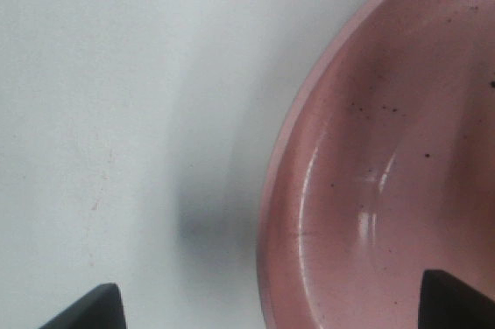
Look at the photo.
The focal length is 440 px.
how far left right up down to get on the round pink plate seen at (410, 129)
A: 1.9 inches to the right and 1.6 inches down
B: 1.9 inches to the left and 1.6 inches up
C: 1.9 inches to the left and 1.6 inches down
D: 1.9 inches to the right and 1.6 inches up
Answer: D
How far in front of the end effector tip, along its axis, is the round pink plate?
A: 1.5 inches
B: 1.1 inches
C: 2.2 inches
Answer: A
